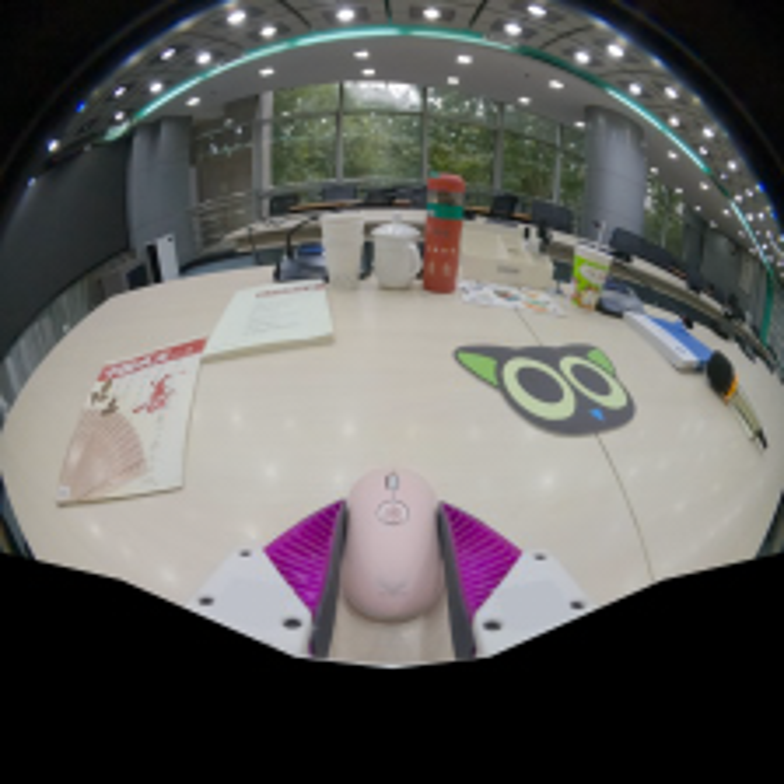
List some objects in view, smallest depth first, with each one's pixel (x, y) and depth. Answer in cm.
1. cat-shaped mouse pad: [572, 390]; 31.5 cm
2. white paper booklet: [271, 316]; 42.6 cm
3. red bottle: [446, 194]; 43.3 cm
4. white lidded mug: [341, 232]; 46.6 cm
5. white lidded mug: [397, 260]; 49.9 cm
6. colorful sticker sheet: [474, 292]; 55.4 cm
7. beige tissue box: [491, 253]; 60.9 cm

